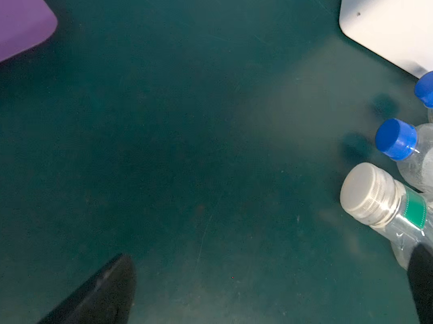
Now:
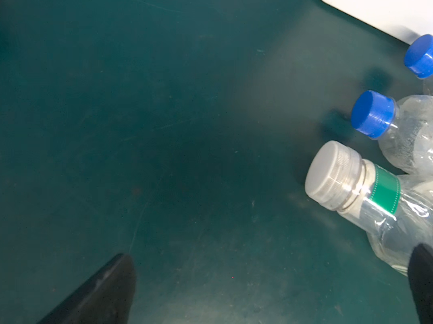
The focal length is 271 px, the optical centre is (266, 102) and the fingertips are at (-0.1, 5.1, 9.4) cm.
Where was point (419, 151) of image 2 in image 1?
out of view
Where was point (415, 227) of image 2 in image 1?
out of view
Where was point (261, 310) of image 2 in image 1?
[309, 318]
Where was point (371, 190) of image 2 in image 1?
[402, 208]
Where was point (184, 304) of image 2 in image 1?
[245, 315]
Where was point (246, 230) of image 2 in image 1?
[293, 244]
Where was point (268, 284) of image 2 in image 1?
[313, 293]
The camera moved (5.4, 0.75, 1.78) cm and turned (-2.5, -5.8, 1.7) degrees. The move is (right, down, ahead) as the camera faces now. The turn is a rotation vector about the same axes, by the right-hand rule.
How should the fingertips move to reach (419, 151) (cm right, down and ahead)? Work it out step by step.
Same point in image 1: out of view, so can't triangulate
Depth ≈ 18.5 cm
Right of the camera ≈ 10.5 cm
Down from the camera ≈ 3.1 cm
From the fingertips = (right, down, depth) - fingertips = (10.5, 3.1, 18.5) - (-0.1, 5.1, 9.4) = (10.6, -2.0, 9.1) cm
Between the fingers? no
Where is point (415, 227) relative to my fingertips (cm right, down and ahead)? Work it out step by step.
Same point in image 1: out of view, so can't triangulate
Depth ≈ 16.5 cm
Right of the camera ≈ 9.1 cm
Down from the camera ≈ 7.1 cm
From the fingertips = (right, down, depth) - fingertips = (9.1, 7.1, 16.5) - (-0.1, 5.1, 9.4) = (9.2, 2.0, 7.1) cm
Between the fingers? no
